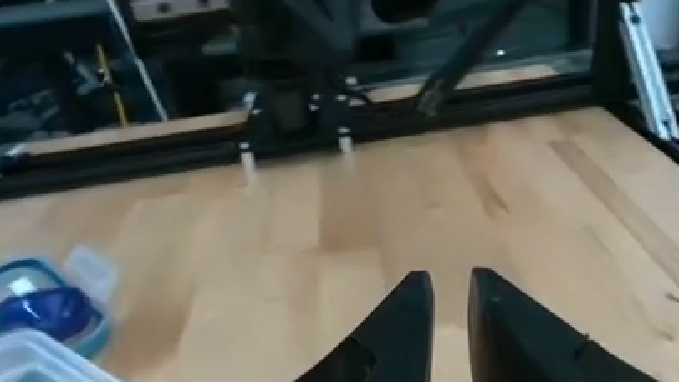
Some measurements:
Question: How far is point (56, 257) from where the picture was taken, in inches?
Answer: 19.6 in.

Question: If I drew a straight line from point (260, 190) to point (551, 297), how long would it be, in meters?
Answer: 0.307 m.

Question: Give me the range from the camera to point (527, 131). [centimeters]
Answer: 57.0 cm.

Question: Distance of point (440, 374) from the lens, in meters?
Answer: 0.304 m.

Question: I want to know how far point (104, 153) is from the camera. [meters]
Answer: 0.654 m.

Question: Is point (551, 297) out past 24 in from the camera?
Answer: Nope.

